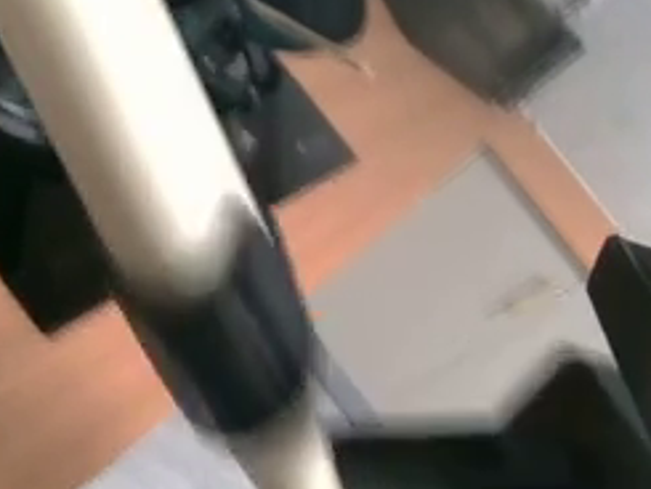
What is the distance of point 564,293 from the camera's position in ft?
5.885

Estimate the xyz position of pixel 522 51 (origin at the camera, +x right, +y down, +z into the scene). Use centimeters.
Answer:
(38.0, -37.7, 180.8)

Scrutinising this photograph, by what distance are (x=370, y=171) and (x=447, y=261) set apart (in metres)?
0.668

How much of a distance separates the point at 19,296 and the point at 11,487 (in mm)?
153

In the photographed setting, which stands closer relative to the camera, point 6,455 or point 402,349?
point 6,455

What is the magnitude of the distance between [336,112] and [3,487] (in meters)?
0.823

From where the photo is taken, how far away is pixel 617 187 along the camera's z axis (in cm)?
198.4

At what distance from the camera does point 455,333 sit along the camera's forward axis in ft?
6.146

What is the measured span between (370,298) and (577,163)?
54.8cm

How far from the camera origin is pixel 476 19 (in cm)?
174.7

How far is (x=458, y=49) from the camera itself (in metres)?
1.779

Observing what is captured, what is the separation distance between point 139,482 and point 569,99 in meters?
1.217

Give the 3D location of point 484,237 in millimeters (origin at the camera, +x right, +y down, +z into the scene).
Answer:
(315, -11, 1813)

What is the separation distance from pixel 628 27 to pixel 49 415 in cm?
166.4

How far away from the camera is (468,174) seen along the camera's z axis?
5.767ft

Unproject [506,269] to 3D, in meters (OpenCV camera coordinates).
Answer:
(0.359, 0.054, 1.821)

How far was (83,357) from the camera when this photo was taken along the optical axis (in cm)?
60.8

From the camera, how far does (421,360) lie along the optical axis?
74.66 inches

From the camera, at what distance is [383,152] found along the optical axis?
1.288m
